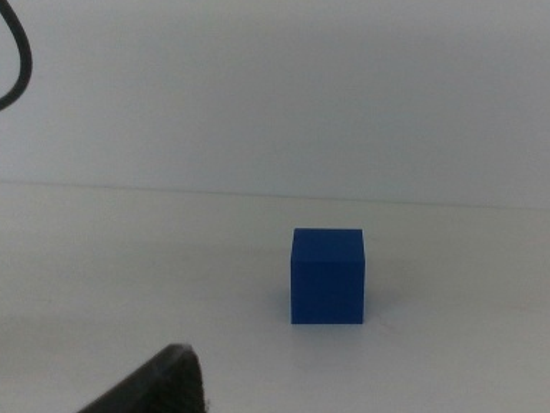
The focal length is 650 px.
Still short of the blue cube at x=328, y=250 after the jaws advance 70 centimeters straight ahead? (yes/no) no
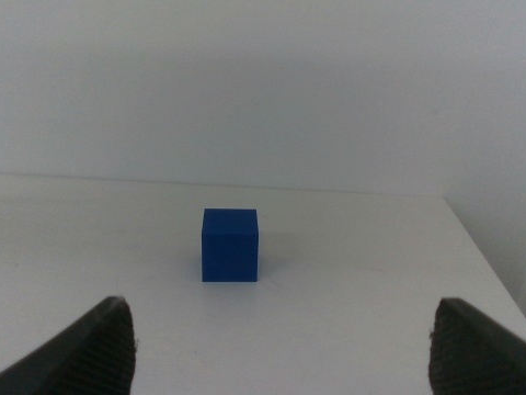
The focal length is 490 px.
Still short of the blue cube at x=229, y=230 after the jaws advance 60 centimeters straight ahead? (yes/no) no
